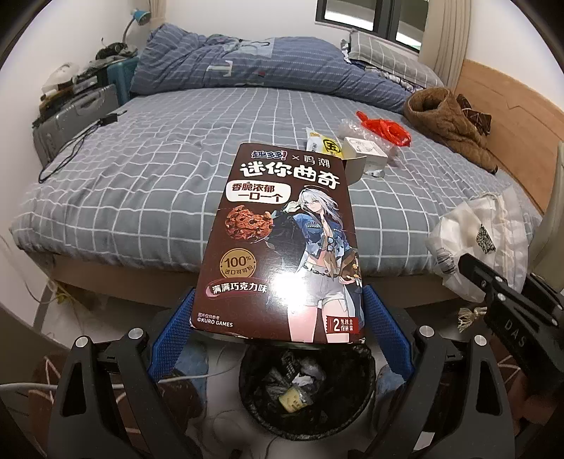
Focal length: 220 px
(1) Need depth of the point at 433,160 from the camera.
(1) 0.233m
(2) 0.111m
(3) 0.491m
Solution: 3
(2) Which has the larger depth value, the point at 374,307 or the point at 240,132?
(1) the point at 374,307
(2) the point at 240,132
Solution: 2
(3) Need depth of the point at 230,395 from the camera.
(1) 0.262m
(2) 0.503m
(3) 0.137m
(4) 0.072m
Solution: 2
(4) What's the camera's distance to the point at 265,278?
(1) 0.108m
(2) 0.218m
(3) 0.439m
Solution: 1
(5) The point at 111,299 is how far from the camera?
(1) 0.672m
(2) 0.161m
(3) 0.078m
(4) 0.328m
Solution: 1
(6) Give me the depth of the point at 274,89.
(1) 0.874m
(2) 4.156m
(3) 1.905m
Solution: 1
